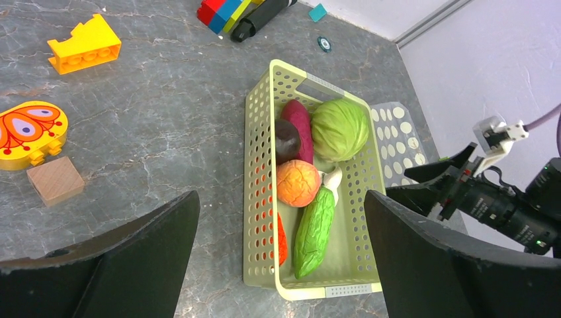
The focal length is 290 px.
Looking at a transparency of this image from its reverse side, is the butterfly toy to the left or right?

Right

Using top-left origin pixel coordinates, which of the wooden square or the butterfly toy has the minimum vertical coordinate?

The butterfly toy

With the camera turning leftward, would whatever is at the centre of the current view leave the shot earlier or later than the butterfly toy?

Earlier

